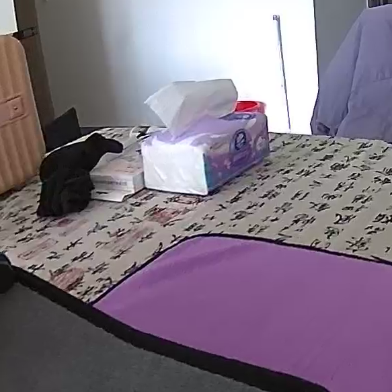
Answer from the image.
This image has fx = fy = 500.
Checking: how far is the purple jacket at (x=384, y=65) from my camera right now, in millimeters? 973mm
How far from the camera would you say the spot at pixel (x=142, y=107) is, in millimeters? 3807mm
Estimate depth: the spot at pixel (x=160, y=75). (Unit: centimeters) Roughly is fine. 357cm
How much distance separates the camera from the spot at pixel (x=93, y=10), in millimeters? 3784mm
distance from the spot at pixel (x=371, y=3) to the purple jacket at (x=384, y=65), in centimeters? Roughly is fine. 270cm
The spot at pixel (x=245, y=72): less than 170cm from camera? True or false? false
